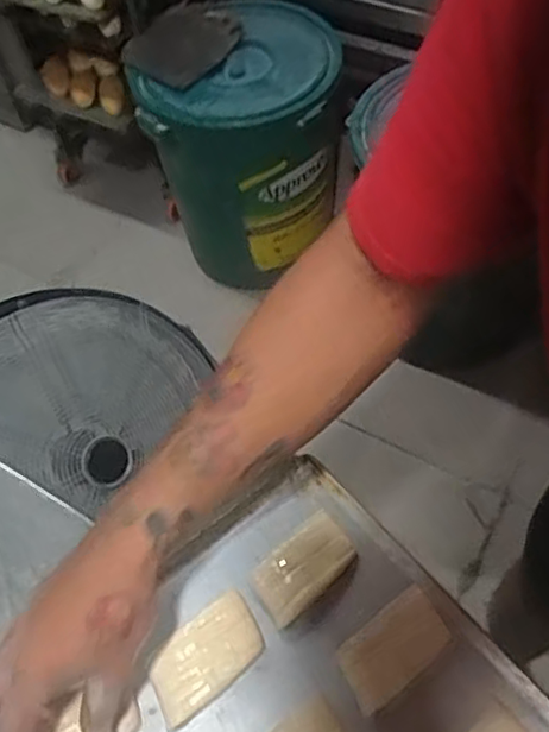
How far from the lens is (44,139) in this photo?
2.032 meters

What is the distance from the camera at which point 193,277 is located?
6.129ft

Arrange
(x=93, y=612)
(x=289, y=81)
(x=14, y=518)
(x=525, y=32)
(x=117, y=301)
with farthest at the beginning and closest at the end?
(x=289, y=81) > (x=117, y=301) > (x=14, y=518) > (x=93, y=612) > (x=525, y=32)

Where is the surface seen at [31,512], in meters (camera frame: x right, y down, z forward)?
(-0.209, 0.126, 0.623)

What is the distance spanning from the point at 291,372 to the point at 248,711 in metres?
0.258

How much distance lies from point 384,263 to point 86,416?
84.4 centimetres

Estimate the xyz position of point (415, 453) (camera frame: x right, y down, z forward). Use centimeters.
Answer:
(29.1, 18.0, 146.2)

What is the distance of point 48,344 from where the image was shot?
1111mm

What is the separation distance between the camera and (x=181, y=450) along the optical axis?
44.3cm

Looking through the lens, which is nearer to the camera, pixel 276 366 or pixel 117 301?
pixel 276 366

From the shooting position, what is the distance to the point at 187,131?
1293mm

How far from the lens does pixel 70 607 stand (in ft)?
1.436

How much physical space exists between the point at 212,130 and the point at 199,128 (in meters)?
0.032

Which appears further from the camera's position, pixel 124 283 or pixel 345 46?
pixel 124 283

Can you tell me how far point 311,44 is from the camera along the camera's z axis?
142.3 centimetres

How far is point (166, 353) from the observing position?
1211 millimetres

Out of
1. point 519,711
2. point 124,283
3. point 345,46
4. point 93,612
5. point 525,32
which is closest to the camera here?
point 525,32

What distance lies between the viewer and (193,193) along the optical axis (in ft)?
4.676

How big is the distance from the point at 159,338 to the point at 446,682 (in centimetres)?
80.8

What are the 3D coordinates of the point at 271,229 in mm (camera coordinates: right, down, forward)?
(-6, -295, 1528)

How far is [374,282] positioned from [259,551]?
25.3cm

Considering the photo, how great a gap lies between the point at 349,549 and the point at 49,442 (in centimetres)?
69.9

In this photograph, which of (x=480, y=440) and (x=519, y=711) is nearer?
(x=519, y=711)
